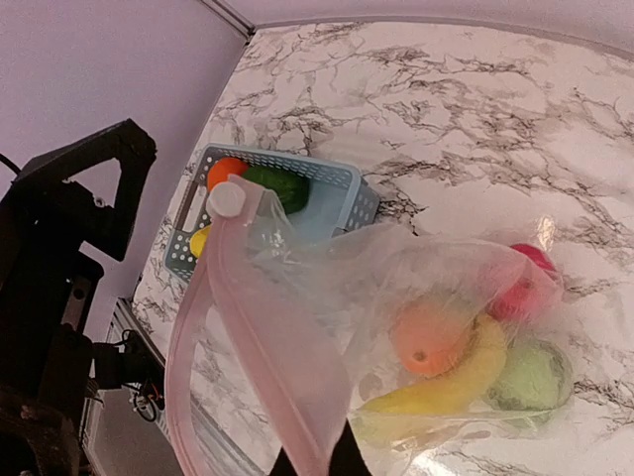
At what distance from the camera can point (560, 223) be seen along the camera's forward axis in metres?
0.28

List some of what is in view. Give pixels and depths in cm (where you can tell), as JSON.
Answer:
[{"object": "white slider", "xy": [227, 198]}, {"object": "banana", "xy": [446, 389]}, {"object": "pinkish zipper strip", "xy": [267, 357]}, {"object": "red apple", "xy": [530, 288], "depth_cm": 24.6}, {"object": "green melon", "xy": [530, 375], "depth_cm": 23.6}, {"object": "green-orange mango", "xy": [431, 337]}]

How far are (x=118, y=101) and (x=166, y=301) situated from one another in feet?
1.40

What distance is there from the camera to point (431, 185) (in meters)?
0.38

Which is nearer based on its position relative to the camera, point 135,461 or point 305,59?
point 305,59

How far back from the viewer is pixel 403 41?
442 millimetres

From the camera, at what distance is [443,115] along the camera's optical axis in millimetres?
385

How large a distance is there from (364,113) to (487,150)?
183 mm

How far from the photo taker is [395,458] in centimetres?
29.2

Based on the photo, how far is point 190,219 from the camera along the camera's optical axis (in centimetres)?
52.5

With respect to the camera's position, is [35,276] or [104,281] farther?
[104,281]

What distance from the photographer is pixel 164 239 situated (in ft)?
2.21

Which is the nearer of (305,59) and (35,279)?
(35,279)

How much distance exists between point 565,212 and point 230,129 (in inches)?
22.27

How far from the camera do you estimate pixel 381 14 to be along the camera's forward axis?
19.07 inches

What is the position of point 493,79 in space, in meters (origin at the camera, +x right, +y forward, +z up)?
(0.230, 0.352, 0.193)

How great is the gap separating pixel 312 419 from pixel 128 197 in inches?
4.14

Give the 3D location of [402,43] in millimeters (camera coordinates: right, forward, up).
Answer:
(140, 442, 286)
